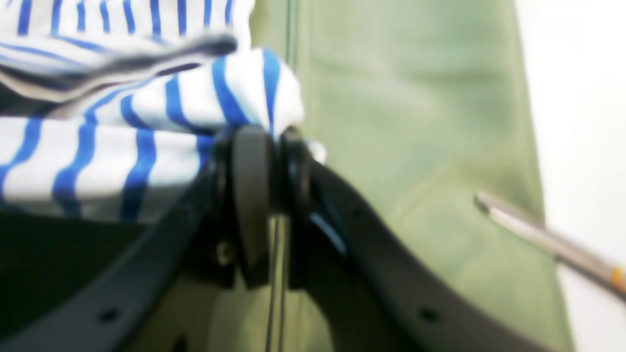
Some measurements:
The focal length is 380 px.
### What's the distance to the spot at pixel [60, 280] from the camera position? Reply in plain English.
Estimated at 18 cm.

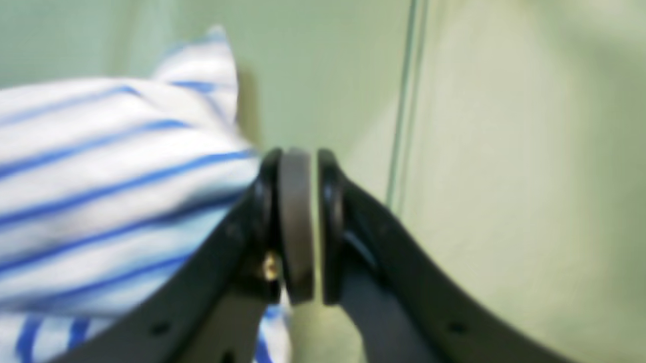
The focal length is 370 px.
### What's the distance to the spot at pixel [514, 7] from the camera position? Reply in plain English.
Estimated at 20 cm.

